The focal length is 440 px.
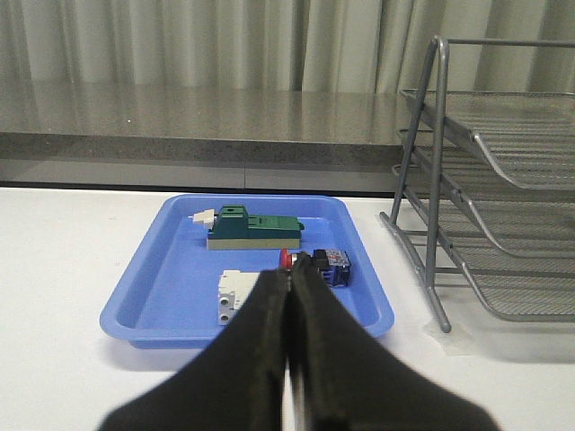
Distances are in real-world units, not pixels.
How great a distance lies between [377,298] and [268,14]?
0.96 meters

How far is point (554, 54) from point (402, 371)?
141.4 centimetres

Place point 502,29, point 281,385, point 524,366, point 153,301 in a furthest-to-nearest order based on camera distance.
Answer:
point 502,29
point 153,301
point 524,366
point 281,385

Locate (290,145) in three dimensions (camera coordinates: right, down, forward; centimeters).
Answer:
(0.4, -8.3, 72.7)

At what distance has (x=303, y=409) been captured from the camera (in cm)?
8.3

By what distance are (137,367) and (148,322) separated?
53 mm

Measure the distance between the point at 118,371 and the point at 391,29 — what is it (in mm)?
1071

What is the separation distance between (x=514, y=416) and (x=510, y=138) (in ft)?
0.94

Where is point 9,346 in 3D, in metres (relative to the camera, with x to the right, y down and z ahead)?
(-0.248, 0.134, 0.394)

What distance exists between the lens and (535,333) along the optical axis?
430 millimetres

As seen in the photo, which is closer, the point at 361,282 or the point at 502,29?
the point at 361,282

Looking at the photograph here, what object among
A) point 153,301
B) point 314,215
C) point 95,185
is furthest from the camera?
point 95,185

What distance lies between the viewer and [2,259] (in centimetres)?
53.4

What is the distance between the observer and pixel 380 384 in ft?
0.22

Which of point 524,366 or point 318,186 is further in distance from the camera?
point 318,186

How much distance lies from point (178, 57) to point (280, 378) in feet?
4.01

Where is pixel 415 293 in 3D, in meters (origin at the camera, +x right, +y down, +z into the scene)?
(0.141, 0.109, 0.492)

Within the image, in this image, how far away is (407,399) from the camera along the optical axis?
0.204 ft

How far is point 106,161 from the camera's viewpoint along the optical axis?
73.4cm

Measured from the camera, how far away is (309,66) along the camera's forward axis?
1208 millimetres

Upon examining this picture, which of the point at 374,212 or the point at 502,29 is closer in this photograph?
the point at 374,212

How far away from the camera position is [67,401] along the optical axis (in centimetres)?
34.1

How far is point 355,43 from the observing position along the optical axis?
117.7 cm
